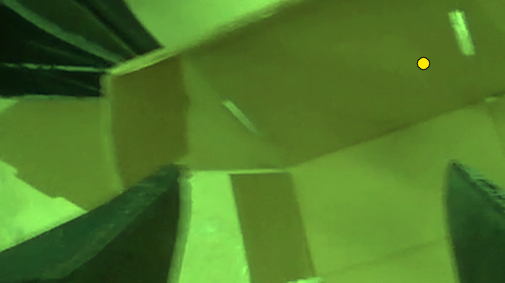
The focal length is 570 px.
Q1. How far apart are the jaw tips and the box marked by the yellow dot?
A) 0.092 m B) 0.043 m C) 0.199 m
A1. A)

